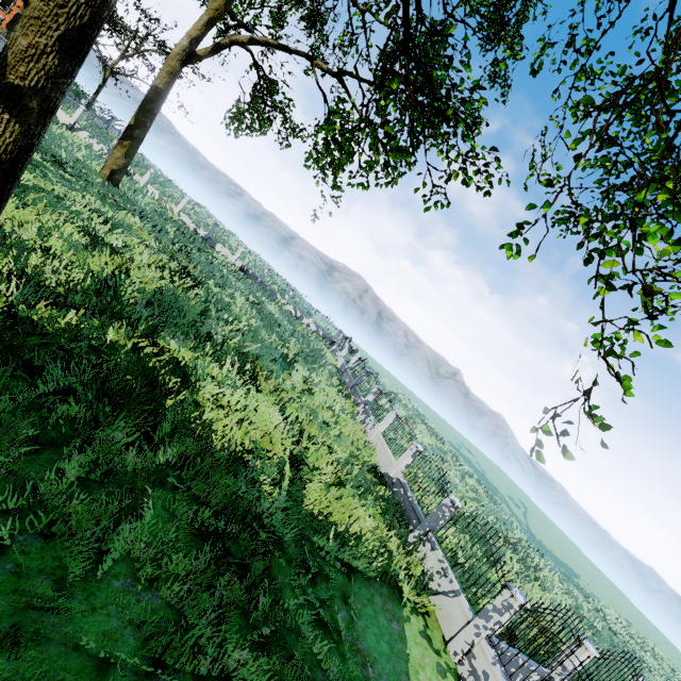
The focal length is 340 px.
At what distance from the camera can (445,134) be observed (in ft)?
31.2

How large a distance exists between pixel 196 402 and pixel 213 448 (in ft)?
6.95

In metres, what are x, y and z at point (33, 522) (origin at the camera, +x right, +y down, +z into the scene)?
(-3.87, 2.30, 4.29)

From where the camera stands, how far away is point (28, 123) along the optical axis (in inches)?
221

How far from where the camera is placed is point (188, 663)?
4.23 m

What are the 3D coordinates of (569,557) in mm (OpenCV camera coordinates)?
(29021, 27405, 43094)

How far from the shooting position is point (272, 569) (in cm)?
646

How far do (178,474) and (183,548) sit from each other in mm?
1571

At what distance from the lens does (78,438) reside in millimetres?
5555

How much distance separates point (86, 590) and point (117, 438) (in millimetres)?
2471

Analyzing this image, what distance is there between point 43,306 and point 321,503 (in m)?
8.32

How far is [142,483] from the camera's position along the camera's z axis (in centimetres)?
581

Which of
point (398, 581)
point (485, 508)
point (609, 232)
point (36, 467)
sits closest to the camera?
point (36, 467)

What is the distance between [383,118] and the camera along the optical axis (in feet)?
32.1

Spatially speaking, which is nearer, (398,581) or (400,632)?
(400,632)

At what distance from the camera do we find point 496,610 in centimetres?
820

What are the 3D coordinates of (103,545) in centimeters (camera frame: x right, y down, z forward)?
(-323, 279, 464)

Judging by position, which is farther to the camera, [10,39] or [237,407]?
[237,407]

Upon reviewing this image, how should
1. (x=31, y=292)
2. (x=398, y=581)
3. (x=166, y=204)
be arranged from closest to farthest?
(x=31, y=292) < (x=398, y=581) < (x=166, y=204)

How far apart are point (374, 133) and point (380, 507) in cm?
1191

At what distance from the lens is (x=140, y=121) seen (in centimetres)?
2089

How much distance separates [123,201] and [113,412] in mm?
19489

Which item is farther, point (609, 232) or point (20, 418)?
point (609, 232)
